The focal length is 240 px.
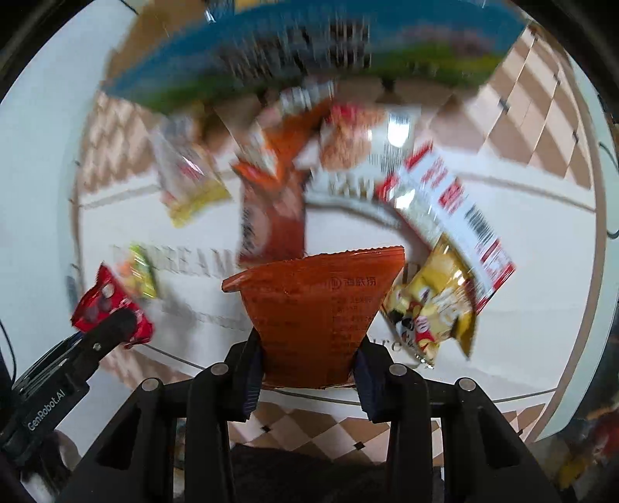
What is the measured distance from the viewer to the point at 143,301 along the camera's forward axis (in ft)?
0.984

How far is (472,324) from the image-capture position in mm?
172

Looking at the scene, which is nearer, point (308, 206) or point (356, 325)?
point (356, 325)

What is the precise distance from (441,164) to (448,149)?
1.7 cm

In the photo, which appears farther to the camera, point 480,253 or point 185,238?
point 185,238

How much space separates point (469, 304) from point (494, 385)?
0.135m

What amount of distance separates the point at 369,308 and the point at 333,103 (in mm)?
193

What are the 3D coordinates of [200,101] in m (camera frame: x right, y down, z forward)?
(-0.131, -0.195, 0.218)

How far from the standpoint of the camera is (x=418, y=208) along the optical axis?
186 millimetres

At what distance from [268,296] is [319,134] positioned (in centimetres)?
17.4

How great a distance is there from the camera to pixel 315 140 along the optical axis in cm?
20.1

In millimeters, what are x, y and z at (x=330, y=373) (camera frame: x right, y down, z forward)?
(10, 52, 104)

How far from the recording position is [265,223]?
22.7 centimetres

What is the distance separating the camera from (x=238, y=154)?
0.721 ft

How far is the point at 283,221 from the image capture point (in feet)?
0.729

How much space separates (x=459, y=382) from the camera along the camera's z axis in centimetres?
6.7

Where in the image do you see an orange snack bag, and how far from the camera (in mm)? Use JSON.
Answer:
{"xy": [317, 310], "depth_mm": 88}

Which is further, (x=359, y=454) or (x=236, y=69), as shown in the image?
(x=359, y=454)
